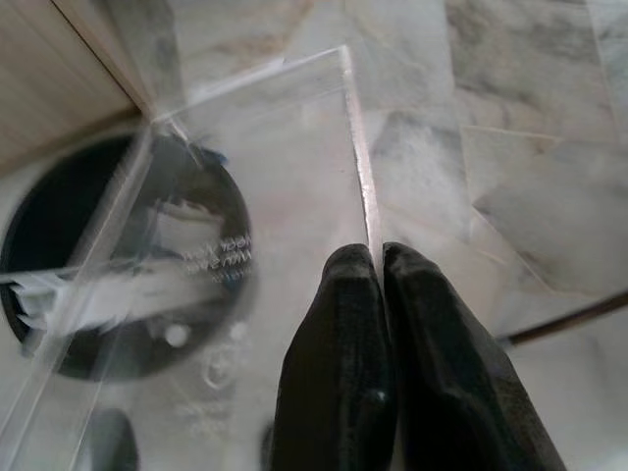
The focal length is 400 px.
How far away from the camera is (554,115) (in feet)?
2.709

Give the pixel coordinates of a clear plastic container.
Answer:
(266,177)

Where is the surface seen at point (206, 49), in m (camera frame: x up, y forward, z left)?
(0.397, 0.875, 0.230)

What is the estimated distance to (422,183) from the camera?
77.4cm

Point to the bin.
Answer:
(59,246)

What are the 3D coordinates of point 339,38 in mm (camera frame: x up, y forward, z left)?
(418, 869, -59)

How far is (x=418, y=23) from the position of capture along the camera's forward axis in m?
0.867

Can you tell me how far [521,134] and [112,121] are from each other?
884mm

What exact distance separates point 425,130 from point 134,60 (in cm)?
64.2

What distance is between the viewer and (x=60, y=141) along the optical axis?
85.0 centimetres

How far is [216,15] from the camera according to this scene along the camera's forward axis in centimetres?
89.3

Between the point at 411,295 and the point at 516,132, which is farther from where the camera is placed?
the point at 516,132

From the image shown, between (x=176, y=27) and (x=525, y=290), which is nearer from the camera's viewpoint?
(x=525, y=290)

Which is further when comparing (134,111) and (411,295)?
(134,111)

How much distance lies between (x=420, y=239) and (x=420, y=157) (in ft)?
0.563

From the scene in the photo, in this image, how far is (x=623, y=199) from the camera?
0.803 meters

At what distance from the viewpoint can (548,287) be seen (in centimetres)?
73.0

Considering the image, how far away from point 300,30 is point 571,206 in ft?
2.210

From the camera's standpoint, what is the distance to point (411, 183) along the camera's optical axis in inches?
30.50
